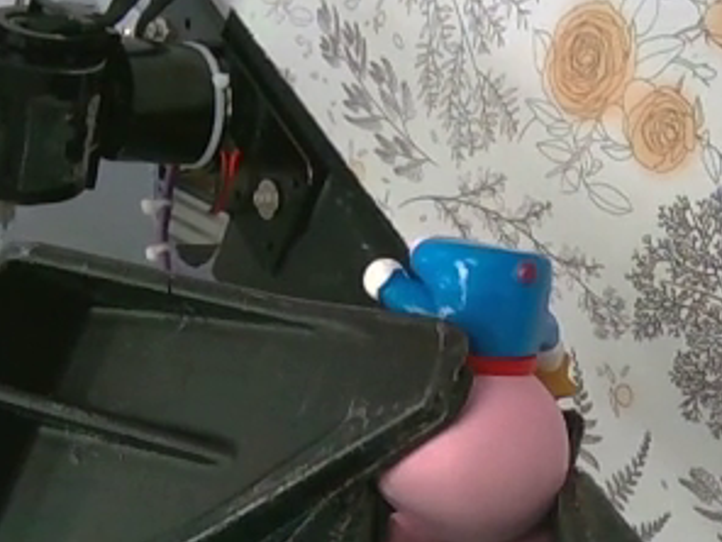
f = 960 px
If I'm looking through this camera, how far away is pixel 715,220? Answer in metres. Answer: 0.292 m
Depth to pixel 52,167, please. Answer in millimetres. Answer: 452 mm
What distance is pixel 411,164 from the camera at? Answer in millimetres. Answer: 413 mm
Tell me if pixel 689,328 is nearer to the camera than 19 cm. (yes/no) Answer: No
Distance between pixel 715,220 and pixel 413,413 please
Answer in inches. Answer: 7.9 in
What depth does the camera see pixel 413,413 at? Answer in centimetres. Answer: 12.3 cm
